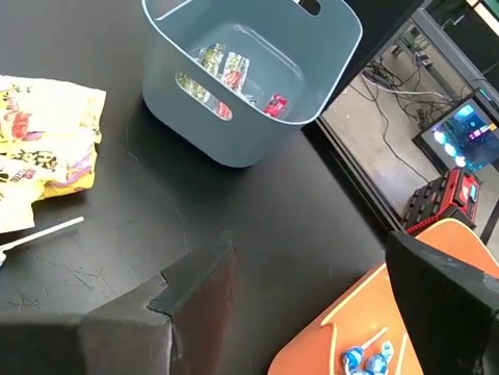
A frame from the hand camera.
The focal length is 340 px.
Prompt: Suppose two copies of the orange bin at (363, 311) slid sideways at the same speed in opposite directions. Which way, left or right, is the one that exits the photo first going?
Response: right

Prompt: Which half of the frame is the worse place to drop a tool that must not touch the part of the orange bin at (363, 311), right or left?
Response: right

